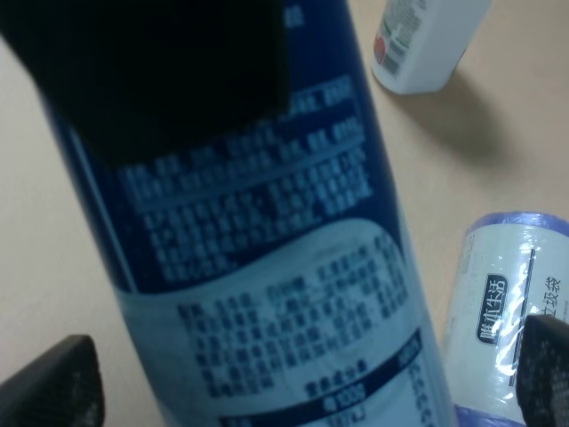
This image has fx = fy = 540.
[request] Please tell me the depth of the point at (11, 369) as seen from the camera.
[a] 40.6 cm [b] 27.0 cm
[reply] b
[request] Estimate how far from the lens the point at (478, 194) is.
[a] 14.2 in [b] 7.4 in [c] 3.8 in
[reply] a
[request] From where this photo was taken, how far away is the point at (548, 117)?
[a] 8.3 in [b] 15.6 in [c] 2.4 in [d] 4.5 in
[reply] b
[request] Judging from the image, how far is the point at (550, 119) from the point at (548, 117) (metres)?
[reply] 0.002 m
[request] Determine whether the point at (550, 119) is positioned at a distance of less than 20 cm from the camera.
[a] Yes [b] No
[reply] b
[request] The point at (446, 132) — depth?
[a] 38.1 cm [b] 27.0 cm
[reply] a
